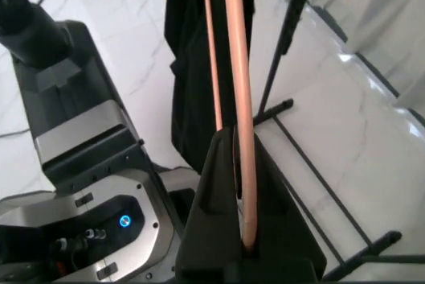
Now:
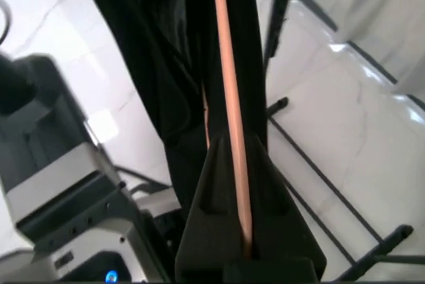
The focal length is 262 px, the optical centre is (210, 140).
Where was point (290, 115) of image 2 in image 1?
[294, 116]
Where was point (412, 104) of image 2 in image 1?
[412, 119]
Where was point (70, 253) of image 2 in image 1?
[90, 194]
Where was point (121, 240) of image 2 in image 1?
[138, 187]
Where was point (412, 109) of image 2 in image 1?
[411, 123]
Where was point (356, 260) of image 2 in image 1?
[344, 260]
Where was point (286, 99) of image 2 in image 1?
[291, 101]
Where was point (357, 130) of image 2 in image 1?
[356, 137]
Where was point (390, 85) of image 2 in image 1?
[392, 98]
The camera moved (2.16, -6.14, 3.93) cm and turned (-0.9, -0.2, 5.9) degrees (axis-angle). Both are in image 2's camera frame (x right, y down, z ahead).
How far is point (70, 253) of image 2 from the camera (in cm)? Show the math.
In image 1: (90, 194)
Lens distortion: small
Without the rotation = (90, 194) rotated by (0.9, 0.2, -5.9) degrees = (97, 202)
Parallax in y = 202 - 253 = -51 px
Pixels from centre = 202 - 140 = 62 px
Depth = (focal length * move down - pixels from centre * move ahead) / parallax = (262 * (-6.14) - 62 * 3.93) / (-51) = (-1608.68 - 243.66) / (-51) = -1852.34 / (-51) = 36.3 cm
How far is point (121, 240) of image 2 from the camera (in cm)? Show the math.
In image 1: (138, 187)
Lens distortion: small
Without the rotation = (138, 187) rotated by (0.9, 0.2, -5.9) degrees = (144, 190)
Parallax in y = 190 - 240 = -50 px
Pixels from centre = 190 - 140 = 50 px
Depth = (focal length * move down - pixels from centre * move ahead) / parallax = (262 * (-6.14) - 50 * 3.93) / (-50) = (-1608.68 - 196.5) / (-50) = -1805.18 / (-50) = 36.1 cm
